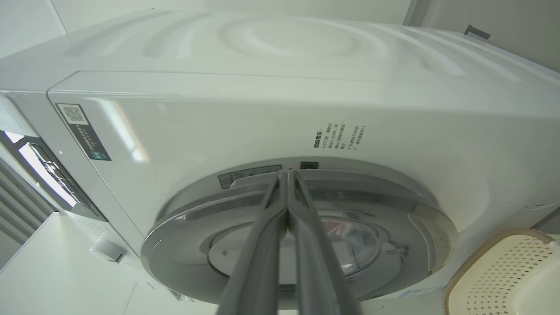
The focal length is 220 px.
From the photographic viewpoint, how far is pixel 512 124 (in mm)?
161
